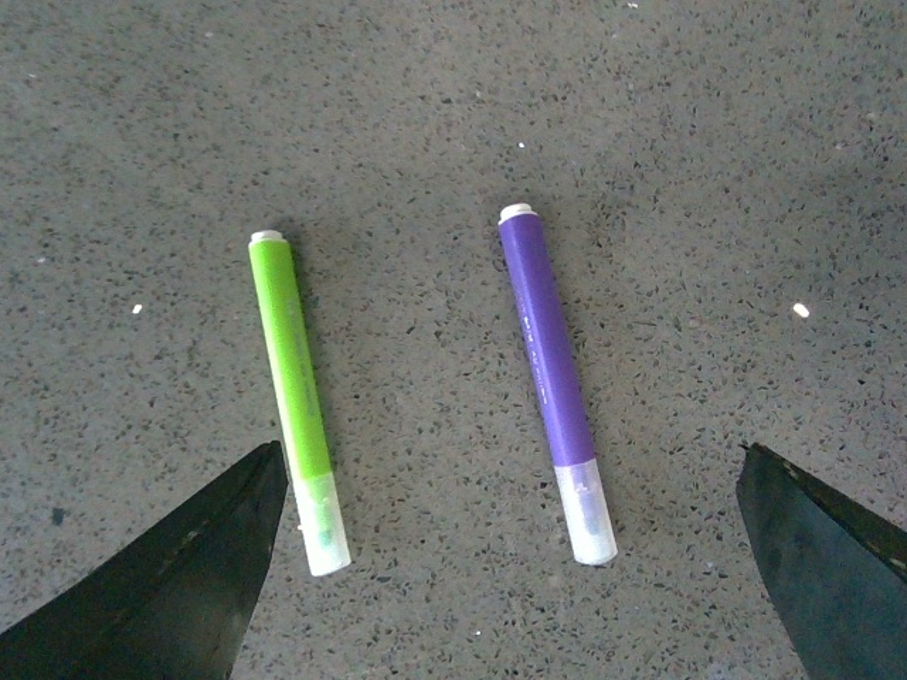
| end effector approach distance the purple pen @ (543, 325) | 0.103 meters. |
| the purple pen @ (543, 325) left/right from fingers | Right: 0.024 meters. |
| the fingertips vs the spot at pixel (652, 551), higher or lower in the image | Higher. |
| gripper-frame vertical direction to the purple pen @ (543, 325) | Down. |
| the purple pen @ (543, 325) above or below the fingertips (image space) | Above. |
